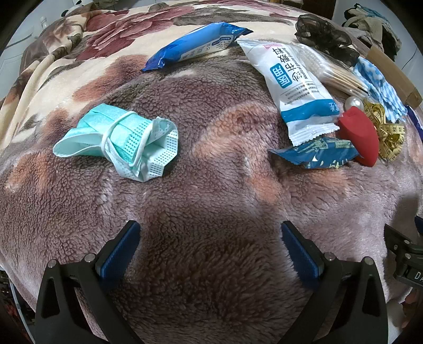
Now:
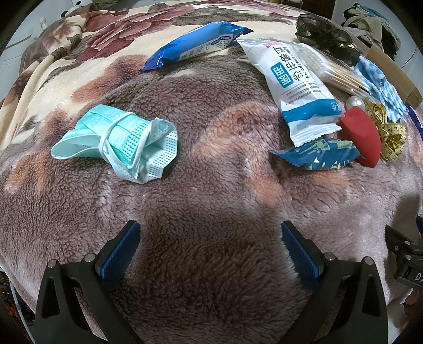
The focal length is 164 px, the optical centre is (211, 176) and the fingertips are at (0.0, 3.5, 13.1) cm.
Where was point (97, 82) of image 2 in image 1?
[99, 81]
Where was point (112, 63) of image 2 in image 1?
[113, 63]
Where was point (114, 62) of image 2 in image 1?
[115, 61]
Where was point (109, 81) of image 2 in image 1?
[110, 80]
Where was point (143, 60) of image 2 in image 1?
[144, 60]
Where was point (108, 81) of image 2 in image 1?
[109, 80]
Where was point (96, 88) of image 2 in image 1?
[97, 87]
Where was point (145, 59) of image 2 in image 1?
[146, 59]
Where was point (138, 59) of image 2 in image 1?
[139, 58]
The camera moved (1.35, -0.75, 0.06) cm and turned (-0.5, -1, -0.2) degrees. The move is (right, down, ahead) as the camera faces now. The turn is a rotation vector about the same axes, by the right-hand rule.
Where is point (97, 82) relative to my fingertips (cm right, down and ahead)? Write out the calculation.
In image 1: (99, 81)
Lens distortion: too large to triangulate
Depth: about 14.4 cm
Right of the camera: about -14.4 cm
Down from the camera: about -12.0 cm
Offset = (right, down, depth) - fingertips = (-14.4, -12.0, 14.4) - (0.0, 3.5, 13.1) = (-14.4, -15.5, 1.3) cm
If I closed now, would that point be between the fingertips? no
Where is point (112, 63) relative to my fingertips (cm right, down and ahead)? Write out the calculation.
In image 1: (113, 63)
Lens distortion: too large to triangulate
Depth: about 16.7 cm
Right of the camera: about -14.8 cm
Down from the camera: about -16.9 cm
Offset = (right, down, depth) - fingertips = (-14.8, -16.9, 16.7) - (0.0, 3.5, 13.1) = (-14.8, -20.4, 3.6) cm
If I closed now, would that point be between the fingertips? no
